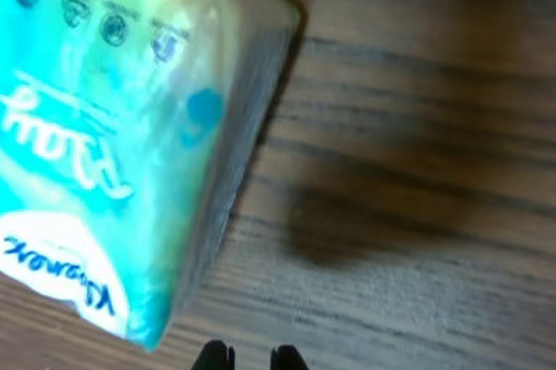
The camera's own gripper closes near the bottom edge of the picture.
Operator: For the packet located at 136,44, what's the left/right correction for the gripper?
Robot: left 19 mm
